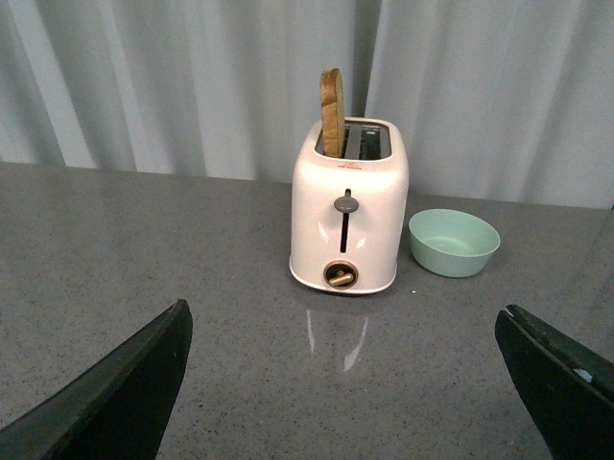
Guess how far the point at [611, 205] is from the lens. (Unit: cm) 68.6
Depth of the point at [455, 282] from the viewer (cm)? 49.6
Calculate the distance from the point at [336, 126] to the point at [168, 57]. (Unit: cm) 41.1
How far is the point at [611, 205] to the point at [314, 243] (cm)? 60.8
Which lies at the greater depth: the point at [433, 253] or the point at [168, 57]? point at [168, 57]
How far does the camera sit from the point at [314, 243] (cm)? 41.9
